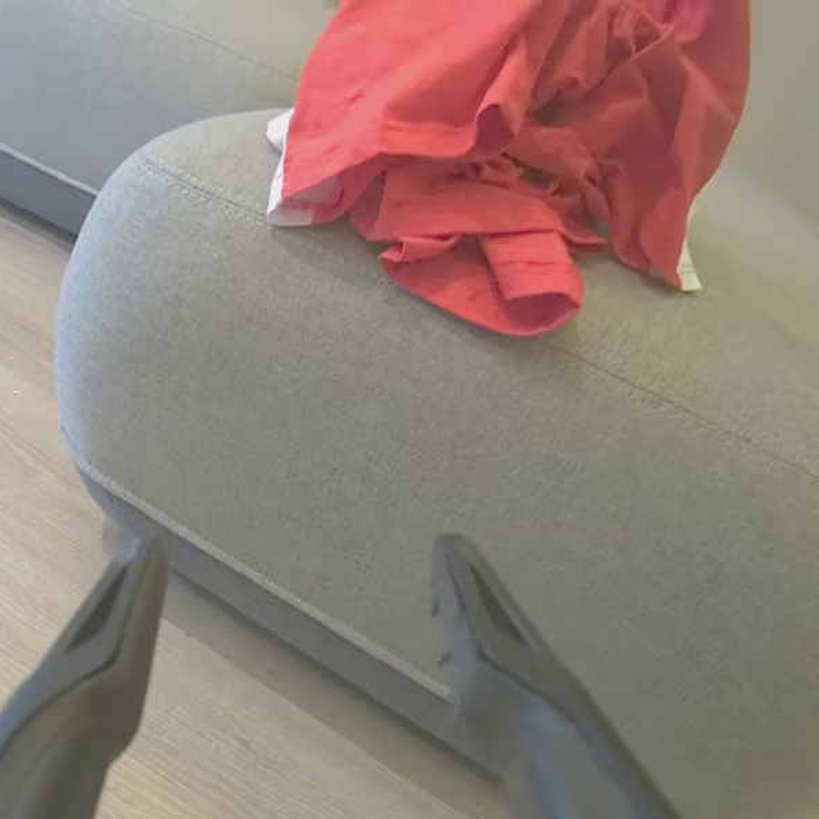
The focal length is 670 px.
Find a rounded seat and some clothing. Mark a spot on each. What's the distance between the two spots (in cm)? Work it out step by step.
Rounded seat: pixel (544, 481), depth ~ 34.6 cm
Clothing: pixel (501, 136), depth ~ 32.2 cm
Gap across the image ~ 16.9 cm
Depth gap = 34.6 - 32.2 = 2.4 cm
Distance = sqrt(gap across the image**2 + depth gap**2) = sqrt(16.9**2 + 2.4**2) = 17.1 cm
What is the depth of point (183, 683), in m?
0.524
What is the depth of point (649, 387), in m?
0.327
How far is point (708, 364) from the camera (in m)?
0.329
